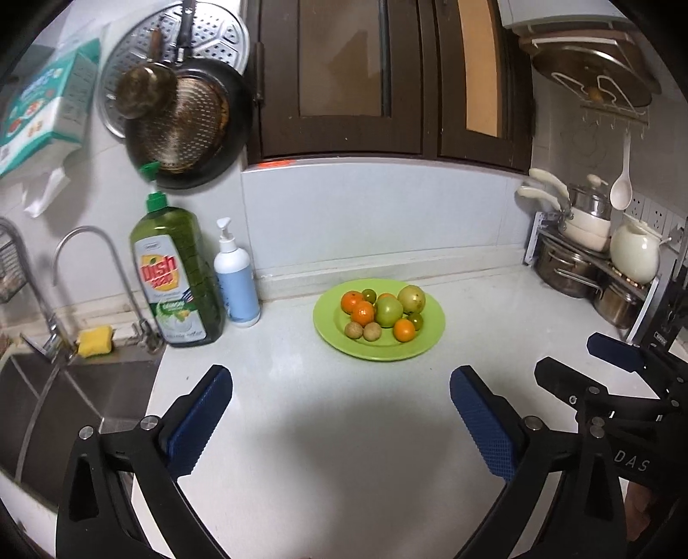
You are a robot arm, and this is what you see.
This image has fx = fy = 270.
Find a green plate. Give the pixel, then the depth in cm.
(x=430, y=340), 37.9 centimeters
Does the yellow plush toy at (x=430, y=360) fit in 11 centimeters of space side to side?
not in the image
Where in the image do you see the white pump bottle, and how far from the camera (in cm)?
(x=236, y=284), 38.8 centimeters
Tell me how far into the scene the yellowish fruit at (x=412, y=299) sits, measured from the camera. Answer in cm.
approx. 42.7 centimeters
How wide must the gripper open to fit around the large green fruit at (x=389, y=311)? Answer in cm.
approx. 4.3 centimeters
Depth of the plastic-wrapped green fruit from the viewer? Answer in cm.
not in this picture
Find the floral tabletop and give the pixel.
not found
